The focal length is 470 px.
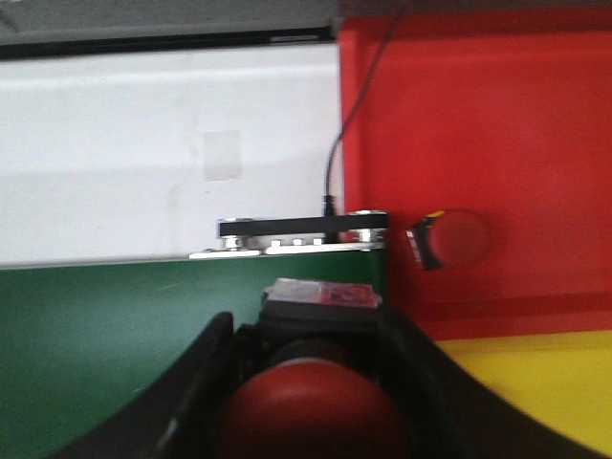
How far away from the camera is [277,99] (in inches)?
15.28

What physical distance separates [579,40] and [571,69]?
0.024 m

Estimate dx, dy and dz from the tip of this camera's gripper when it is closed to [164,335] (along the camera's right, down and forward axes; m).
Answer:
(-0.091, 0.043, 0.187)

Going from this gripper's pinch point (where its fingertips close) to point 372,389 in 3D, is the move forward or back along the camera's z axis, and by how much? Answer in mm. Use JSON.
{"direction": "back", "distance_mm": 27}

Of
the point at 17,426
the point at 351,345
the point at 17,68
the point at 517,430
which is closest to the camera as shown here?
the point at 517,430

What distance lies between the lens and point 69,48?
39.6 centimetres

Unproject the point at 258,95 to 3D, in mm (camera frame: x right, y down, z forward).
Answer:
(-36, -102, 389)

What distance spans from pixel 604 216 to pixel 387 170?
172 mm

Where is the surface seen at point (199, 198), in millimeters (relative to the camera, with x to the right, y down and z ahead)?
(-84, -16, 380)

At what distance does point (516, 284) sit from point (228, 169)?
0.244 metres

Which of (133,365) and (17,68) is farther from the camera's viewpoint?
(17,68)

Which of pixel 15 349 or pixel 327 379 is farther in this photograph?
pixel 15 349

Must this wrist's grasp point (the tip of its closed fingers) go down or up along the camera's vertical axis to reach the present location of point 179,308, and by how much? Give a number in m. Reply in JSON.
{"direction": "down", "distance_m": 0.026}

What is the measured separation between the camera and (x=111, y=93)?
39.2cm

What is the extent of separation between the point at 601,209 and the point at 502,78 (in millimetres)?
128

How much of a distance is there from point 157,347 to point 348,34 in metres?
0.262

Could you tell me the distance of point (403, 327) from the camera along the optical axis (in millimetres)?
100

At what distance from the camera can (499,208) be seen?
0.372 metres

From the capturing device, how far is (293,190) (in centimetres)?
37.9

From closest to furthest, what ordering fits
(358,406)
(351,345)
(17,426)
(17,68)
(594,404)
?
(358,406), (351,345), (17,426), (594,404), (17,68)

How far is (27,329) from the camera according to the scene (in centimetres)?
30.5

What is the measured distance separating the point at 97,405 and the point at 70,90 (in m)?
0.251

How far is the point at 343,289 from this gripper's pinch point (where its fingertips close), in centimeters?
1.9

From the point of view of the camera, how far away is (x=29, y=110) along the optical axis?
392mm

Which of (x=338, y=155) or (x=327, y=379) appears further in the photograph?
(x=338, y=155)

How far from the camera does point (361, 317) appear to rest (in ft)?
0.366

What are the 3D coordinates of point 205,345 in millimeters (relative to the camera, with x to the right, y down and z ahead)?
(-19, 25, 94)
